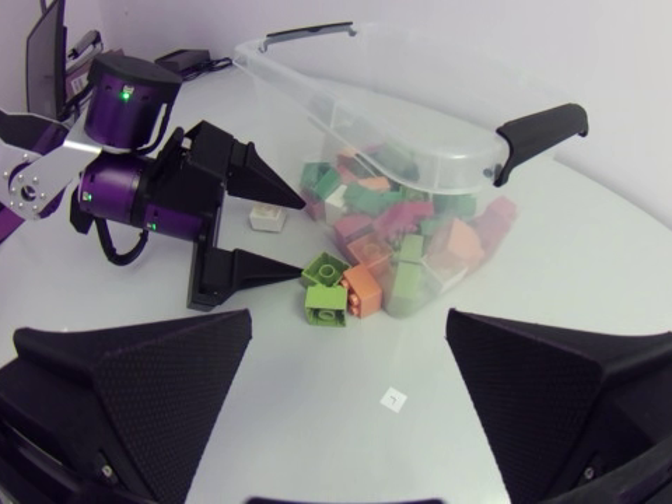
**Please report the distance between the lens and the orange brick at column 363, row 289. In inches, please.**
10

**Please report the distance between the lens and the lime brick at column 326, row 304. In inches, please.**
10

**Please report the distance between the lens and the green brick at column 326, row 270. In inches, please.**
11

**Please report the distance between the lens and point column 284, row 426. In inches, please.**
8

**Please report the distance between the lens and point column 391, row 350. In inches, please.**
10

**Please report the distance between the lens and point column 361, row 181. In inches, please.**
8

